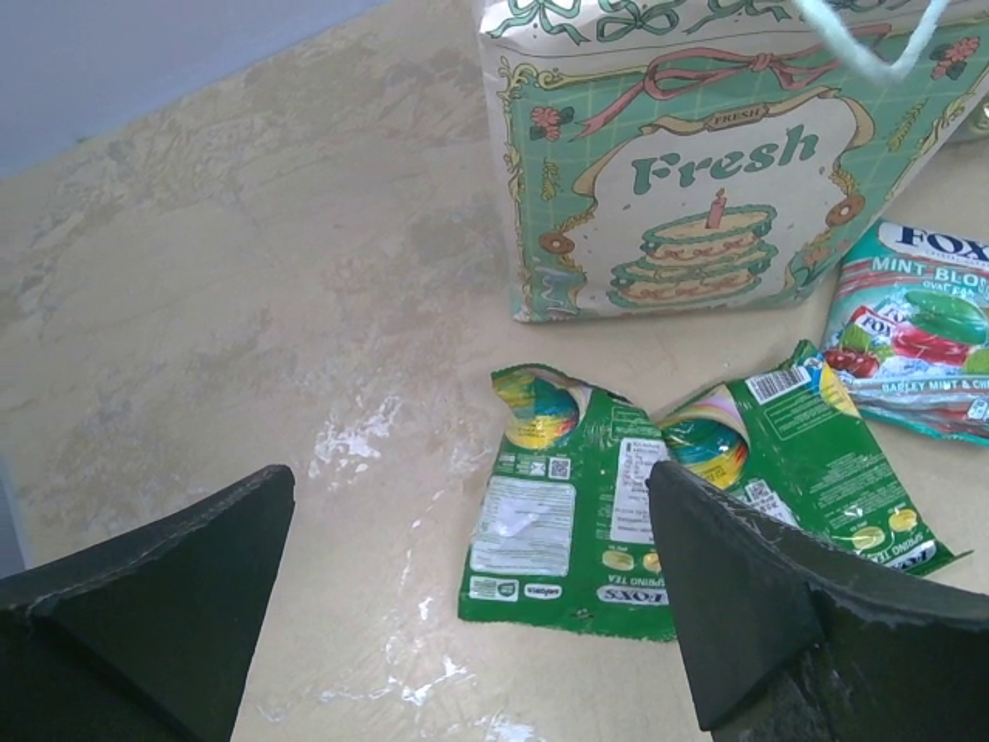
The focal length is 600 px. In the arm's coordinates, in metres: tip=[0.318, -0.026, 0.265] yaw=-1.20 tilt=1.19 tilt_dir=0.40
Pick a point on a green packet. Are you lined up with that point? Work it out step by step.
Green packet: at (564, 503)
Spot straight below the gripper: (514, 547)
Offset right in the image ≈ 0.031 m
Offset up in the image ≈ 0.024 m
Image right, in the arm's axes = (cos(yaw), sin(yaw)) = (cos(-1.20), sin(-1.20)) = (0.362, -0.932)
Image up, in the arm's axes = (-sin(yaw), cos(yaw)) = (0.932, 0.362)
Move = offset right × image right + offset up × image up = 0.031 × (0.362, -0.932) + 0.024 × (0.932, 0.362) = (0.034, -0.020) m
New position = tip + move = (0.318, -0.026) + (0.034, -0.020) = (0.352, -0.046) m
Length of the move = √(0.034² + (-0.020)²) = 0.039 m
Lined up (within 0.02 m)? 0.039 ≥ 0.02, so no
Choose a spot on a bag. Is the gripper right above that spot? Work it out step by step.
Bag: at (696, 170)
Spot straight below the gripper: (514, 547)
Offset right in the image ≈ 0.090 m
Offset up in the image ≈ 0.149 m
Image right, in the arm's axes = (cos(yaw), sin(yaw)) = (cos(-1.20), sin(-1.20)) = (0.362, -0.932)
Image up, in the arm's axes = (-sin(yaw), cos(yaw)) = (0.932, 0.362)
Move = offset right × image right + offset up × image up = 0.090 × (0.362, -0.932) + 0.149 × (0.932, 0.362) = (0.171, -0.030) m
New position = tip + move = (0.318, -0.026) + (0.171, -0.030) = (0.489, -0.056) m
Length of the move = √(0.171² + (-0.030)²) = 0.174 m
Lined up (within 0.02 m)? 0.174 ≥ 0.02, so no
